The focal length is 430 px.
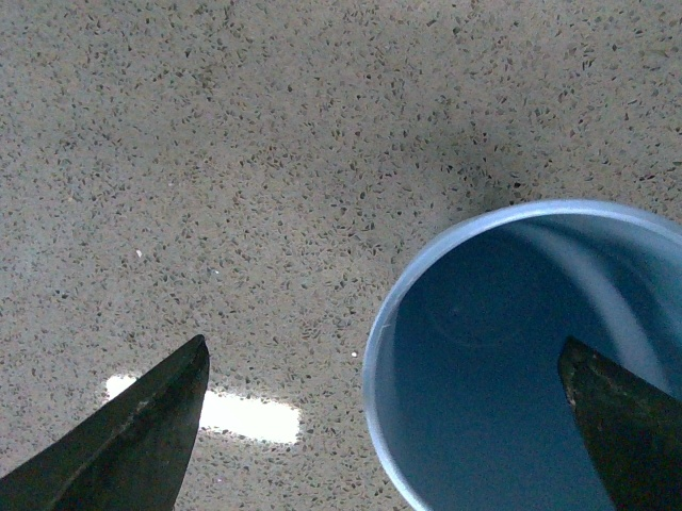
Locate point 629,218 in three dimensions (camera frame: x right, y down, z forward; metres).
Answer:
(0.054, -0.008, 0.079)

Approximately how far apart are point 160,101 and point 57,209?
77mm

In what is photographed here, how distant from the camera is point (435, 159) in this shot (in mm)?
183

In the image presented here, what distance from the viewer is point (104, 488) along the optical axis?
6.3 cm

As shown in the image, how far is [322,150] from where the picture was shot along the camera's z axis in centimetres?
18.9

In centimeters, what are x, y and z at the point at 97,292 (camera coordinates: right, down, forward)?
(-12.1, 1.5, 21.1)

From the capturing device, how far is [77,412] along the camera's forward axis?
21.8 centimetres

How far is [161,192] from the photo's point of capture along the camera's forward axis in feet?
0.66

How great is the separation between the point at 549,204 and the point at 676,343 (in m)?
0.06

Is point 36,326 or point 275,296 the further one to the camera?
point 36,326

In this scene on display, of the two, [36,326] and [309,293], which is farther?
[36,326]

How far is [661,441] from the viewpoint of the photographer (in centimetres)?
7.1

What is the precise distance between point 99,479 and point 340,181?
14.9 centimetres

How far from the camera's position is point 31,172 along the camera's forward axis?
0.21 m

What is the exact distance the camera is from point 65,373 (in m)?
0.22

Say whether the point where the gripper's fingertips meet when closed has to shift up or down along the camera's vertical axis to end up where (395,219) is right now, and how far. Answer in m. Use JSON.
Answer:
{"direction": "up", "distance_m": 0.040}

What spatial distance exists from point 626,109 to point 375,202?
0.354 feet

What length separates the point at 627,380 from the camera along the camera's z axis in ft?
0.27

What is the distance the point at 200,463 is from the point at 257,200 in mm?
133

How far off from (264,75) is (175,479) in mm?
166

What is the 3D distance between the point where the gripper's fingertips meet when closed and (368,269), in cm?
9.1

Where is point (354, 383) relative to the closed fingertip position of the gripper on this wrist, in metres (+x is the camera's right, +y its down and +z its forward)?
(-0.002, 0.035, 0.094)

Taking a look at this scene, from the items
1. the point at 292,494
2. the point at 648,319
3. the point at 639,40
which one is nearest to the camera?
the point at 648,319

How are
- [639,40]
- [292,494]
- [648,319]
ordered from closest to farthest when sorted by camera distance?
1. [648,319]
2. [639,40]
3. [292,494]

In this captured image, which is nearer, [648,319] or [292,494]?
[648,319]

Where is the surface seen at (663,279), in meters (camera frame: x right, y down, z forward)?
(0.076, 0.004, 0.099)

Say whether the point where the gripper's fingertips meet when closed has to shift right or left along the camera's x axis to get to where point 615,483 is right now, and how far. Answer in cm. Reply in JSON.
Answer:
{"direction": "right", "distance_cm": 4.5}
